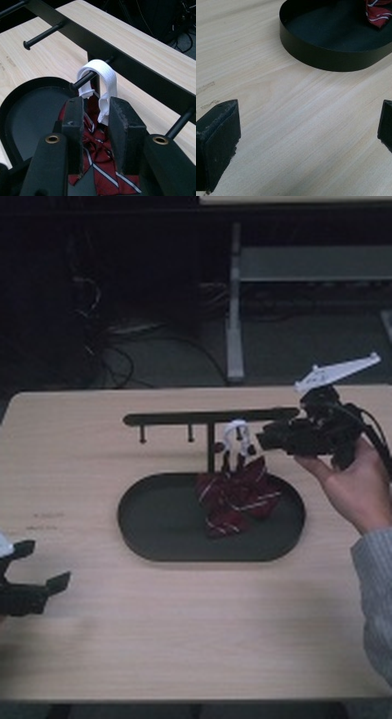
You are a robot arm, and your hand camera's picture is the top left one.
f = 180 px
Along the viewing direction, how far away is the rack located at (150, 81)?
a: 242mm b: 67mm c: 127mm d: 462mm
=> c
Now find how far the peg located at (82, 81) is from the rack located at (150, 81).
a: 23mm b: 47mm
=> b
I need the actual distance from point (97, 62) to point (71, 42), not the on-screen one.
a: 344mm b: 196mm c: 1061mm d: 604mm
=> a
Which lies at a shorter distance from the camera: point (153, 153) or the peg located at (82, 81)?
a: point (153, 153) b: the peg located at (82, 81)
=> a
